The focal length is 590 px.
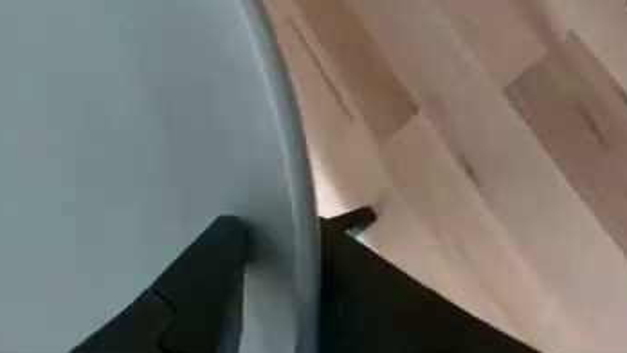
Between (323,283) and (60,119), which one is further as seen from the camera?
(60,119)

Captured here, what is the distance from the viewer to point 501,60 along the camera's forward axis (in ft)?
0.996

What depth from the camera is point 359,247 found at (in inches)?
3.72

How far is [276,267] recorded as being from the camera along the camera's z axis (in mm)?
94

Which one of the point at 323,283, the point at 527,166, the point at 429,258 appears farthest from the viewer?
the point at 429,258

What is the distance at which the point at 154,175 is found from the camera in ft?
0.381

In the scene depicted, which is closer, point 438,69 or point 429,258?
point 438,69

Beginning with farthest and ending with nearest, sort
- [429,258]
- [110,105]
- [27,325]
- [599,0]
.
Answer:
[429,258], [599,0], [27,325], [110,105]

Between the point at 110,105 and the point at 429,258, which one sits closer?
the point at 110,105

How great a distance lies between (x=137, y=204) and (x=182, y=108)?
2.6 centimetres

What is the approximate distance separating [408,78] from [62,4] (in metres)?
0.255

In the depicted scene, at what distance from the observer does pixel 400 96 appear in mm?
352

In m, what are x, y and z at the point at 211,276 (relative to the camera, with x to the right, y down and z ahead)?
(-0.014, 0.013, 0.078)

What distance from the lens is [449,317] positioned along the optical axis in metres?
0.072

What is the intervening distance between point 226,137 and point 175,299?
0.120 ft

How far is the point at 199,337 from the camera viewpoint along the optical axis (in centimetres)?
6.2

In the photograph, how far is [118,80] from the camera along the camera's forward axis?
0.115m

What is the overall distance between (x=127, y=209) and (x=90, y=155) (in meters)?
0.015

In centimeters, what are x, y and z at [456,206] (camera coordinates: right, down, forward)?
(7.7, 1.6, 34.1)

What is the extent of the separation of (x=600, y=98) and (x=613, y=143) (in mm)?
20

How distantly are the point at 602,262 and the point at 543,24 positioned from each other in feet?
0.370

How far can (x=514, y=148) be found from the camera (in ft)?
1.016

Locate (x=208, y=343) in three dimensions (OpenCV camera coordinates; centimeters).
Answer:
(-1.1, 1.7, 6.1)
